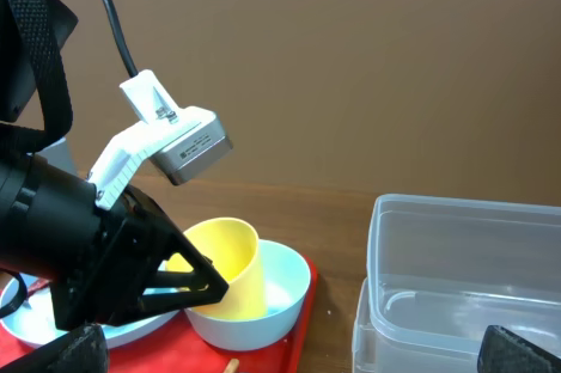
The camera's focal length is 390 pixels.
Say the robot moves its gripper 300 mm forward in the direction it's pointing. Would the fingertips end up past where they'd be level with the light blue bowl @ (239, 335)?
yes
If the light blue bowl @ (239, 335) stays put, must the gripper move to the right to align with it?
no
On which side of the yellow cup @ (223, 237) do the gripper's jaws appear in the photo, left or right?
right
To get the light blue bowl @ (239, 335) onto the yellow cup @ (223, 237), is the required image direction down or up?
up
